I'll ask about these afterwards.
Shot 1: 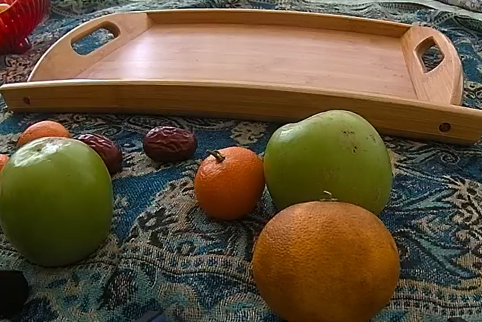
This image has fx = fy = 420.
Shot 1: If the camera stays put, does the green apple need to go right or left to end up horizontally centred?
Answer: right
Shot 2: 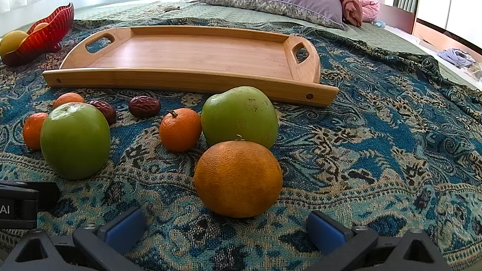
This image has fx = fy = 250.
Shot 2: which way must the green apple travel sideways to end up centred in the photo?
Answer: right
